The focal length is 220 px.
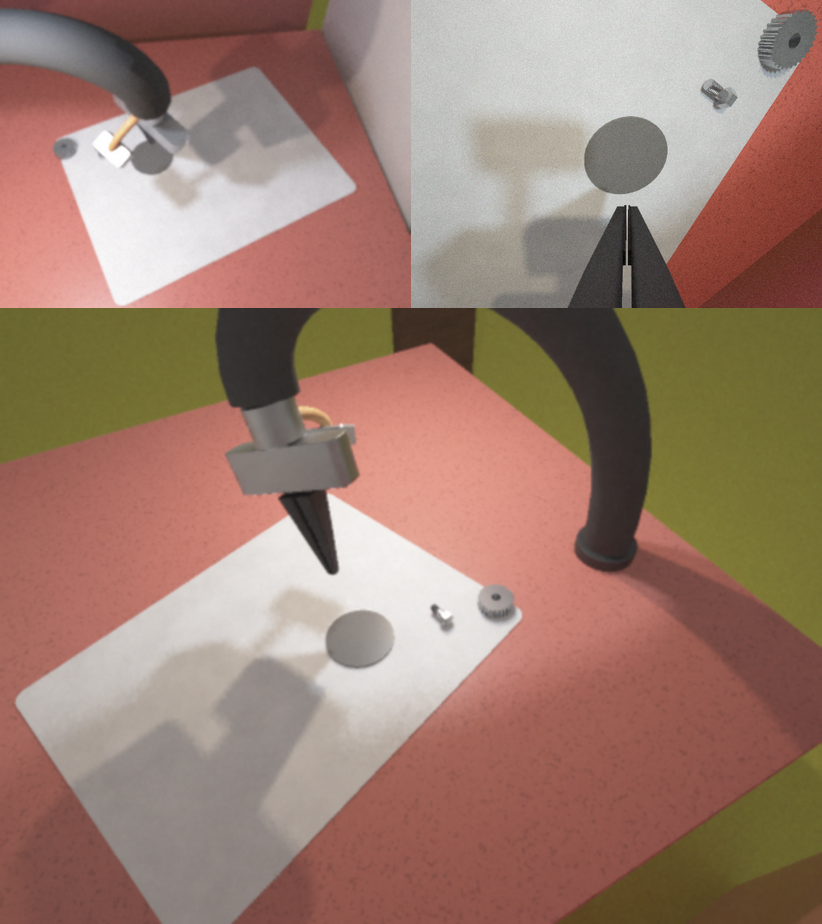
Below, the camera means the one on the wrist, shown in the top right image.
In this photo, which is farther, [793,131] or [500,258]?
[793,131]

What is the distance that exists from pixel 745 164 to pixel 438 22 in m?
0.349

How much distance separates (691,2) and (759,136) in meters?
0.185

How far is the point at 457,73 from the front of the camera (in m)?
0.174

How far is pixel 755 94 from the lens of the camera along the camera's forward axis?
24.8cm

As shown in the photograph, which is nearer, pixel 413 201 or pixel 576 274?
pixel 413 201

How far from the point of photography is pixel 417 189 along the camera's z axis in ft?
0.674

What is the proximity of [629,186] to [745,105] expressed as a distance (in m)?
0.162

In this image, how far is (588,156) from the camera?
22.8 cm

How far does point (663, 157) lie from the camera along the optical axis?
0.827 ft

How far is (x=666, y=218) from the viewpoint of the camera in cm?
30.6

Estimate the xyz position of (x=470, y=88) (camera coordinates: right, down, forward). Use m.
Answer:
(-0.115, -0.052, 0.180)

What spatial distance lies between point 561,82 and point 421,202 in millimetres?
175

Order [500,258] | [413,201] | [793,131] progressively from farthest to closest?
1. [793,131]
2. [500,258]
3. [413,201]

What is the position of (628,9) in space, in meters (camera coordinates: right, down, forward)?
(0.010, -0.116, 0.182)

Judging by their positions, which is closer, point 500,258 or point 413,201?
point 413,201

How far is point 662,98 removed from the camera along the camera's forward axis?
0.223 metres

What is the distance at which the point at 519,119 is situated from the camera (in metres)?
0.200

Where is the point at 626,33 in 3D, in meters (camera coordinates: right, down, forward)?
(0.009, -0.101, 0.189)

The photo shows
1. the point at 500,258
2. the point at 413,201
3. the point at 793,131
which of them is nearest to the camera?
the point at 413,201

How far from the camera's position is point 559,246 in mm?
281

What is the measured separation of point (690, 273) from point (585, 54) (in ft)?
1.298

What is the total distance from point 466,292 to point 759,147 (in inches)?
16.58
